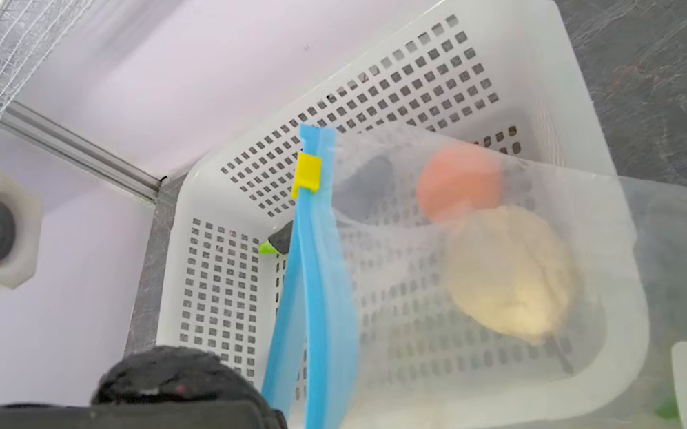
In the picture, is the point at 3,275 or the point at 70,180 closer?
the point at 3,275

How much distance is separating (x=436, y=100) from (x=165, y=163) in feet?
1.665

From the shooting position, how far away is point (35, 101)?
63.2 centimetres

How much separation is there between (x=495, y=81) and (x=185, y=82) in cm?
38.5

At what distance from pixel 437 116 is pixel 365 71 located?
0.229ft

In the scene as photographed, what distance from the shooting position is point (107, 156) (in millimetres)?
728

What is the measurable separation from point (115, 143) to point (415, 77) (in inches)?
20.69

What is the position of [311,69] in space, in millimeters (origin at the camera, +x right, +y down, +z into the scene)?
(-41, -158, 566)

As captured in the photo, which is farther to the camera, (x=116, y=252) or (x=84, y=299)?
(x=116, y=252)

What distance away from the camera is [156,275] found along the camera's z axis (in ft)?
2.162

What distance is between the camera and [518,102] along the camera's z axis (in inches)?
14.99

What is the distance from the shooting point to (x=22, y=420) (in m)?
0.079

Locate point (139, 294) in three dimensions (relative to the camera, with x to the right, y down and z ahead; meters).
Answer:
(-0.312, 0.114, 0.669)

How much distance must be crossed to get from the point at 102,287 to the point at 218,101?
332mm

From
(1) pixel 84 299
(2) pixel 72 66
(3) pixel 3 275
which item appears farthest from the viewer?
(1) pixel 84 299

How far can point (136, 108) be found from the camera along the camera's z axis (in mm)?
636

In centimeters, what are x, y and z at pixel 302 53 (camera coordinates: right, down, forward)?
(-5.0, -17.0, 54.6)

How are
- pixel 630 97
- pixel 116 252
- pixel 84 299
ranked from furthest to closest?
pixel 116 252 > pixel 84 299 > pixel 630 97

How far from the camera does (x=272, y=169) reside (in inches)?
18.25

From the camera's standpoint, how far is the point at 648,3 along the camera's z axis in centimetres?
36.5

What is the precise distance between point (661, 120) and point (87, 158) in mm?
715

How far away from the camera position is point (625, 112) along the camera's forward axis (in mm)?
343
